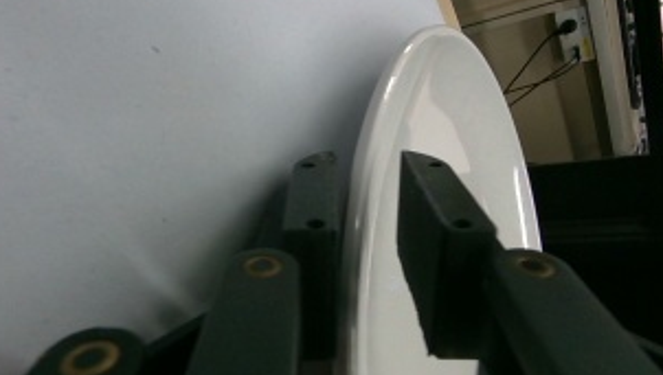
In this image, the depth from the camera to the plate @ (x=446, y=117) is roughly 0.196m.
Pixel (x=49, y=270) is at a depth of 0.064m.
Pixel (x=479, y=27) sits 1.304m from the camera.
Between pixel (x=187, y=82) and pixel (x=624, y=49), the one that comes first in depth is pixel (x=187, y=82).
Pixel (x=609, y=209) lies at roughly 1.144m from the camera.
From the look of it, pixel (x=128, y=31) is 0.077m from the camera.
